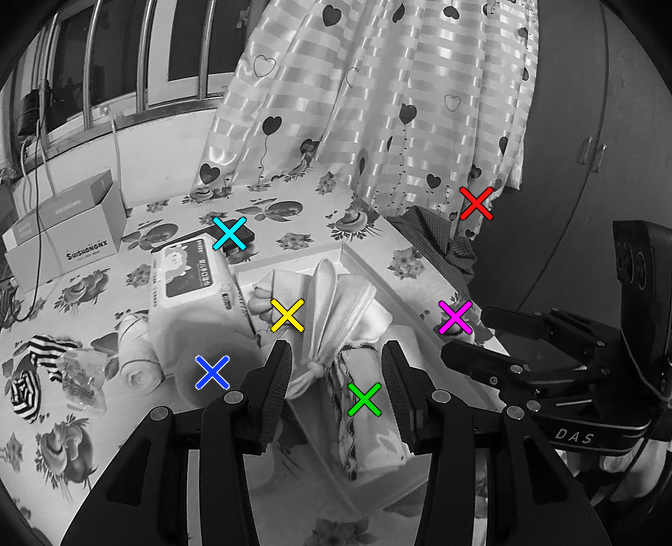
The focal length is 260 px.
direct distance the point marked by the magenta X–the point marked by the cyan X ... 0.351 metres
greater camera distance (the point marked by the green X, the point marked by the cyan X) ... the point marked by the cyan X
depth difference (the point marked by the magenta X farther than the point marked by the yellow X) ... 0.065 metres
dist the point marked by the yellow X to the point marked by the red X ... 0.813 metres
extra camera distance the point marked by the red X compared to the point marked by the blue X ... 0.602 metres
